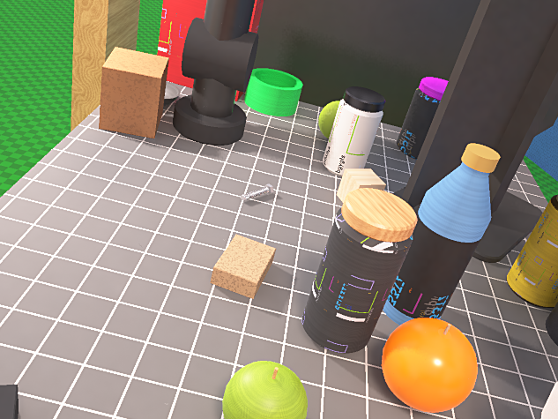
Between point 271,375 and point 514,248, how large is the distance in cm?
48.8

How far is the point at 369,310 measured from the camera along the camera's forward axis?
49.6cm

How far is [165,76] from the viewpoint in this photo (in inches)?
31.79

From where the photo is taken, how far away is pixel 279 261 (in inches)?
24.65

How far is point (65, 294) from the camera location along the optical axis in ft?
1.682

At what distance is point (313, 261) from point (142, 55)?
0.399 metres

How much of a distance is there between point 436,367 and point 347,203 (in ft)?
0.488

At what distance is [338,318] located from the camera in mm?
501

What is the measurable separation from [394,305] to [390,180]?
1.040ft

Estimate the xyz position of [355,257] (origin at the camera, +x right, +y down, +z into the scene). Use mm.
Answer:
(63, 39, 467)

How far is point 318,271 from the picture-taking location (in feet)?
1.682

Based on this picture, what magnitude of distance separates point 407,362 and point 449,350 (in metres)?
0.035

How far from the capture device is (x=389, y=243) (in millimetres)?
461

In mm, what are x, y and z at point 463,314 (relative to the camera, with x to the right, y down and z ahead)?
(201, 115, 621)

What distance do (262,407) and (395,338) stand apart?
0.472ft

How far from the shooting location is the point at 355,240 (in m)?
0.461

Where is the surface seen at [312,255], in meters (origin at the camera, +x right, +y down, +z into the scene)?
(0.038, 0.052, 0.650)

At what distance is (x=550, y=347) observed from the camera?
0.606 metres
